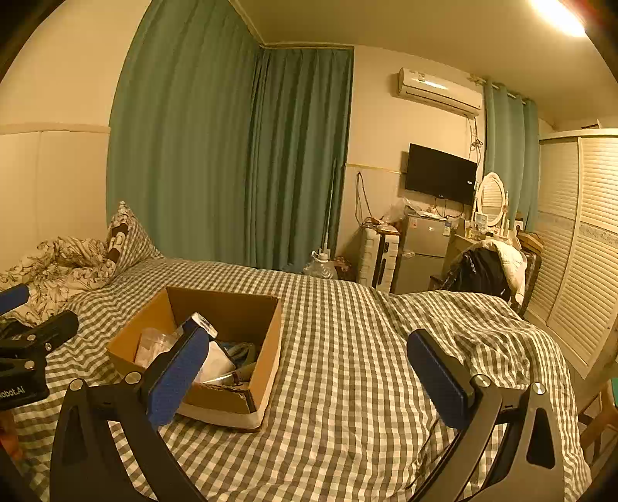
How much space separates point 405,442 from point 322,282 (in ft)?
1.538

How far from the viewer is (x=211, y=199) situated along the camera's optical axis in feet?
5.176

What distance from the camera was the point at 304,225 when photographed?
2.262 metres

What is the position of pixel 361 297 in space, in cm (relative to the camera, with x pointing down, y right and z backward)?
(9.9, 13.6, -59.8)

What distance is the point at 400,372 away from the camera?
1.173 ft

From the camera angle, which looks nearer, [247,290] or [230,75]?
[247,290]

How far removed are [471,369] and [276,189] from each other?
7.080 ft

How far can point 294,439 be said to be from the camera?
0.233 m

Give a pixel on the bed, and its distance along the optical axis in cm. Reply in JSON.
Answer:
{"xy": [347, 366], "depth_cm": 37.2}

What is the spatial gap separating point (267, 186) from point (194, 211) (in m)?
0.966

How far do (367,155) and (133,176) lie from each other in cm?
186.2

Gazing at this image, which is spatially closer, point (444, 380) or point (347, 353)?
point (444, 380)

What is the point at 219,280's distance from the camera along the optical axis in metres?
0.613

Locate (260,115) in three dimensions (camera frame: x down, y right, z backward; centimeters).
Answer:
(-139.2, -47.1, -198.5)

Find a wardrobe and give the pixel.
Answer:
[579,239]

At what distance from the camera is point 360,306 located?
1.822ft

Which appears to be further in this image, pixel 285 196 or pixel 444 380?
pixel 285 196

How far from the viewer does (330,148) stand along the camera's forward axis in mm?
2050

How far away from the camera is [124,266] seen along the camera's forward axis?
0.573 meters
